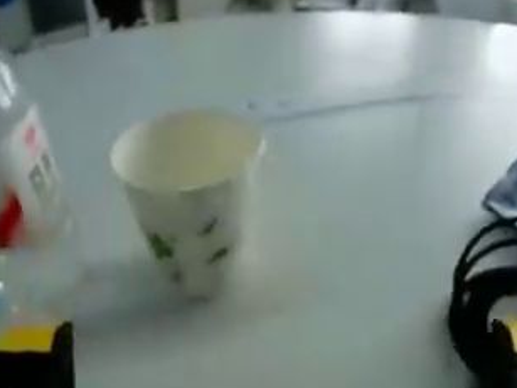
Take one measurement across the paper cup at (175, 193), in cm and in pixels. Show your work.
Physical size ≈ 7.8 cm
Edge pixels: (158, 261), (196, 112)
Size in pixels = √((196 − 158)² + (261 − 112)²) = 154 px
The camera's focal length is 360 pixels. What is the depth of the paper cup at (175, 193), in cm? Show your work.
Depth = focal length × physical size ÷ size in pixels = 360 × 7.8 ÷ 154 = 18.2 cm
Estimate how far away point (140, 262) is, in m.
0.197
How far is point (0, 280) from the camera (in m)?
0.171
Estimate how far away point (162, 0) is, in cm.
257.3
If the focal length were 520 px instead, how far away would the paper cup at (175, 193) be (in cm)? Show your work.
Depth = focal length × physical size ÷ size in pixels = 520 × 7.8 ÷ 154 = 26.3 cm
